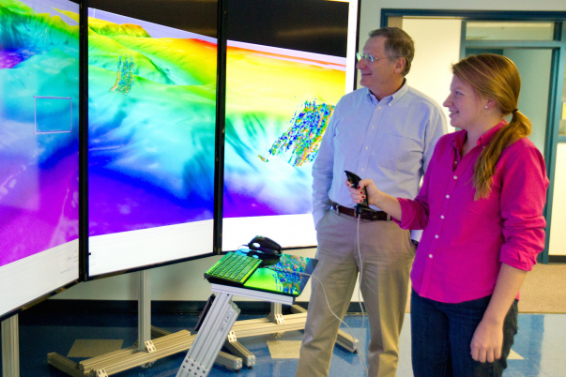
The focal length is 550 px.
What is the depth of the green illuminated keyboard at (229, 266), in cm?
167.8
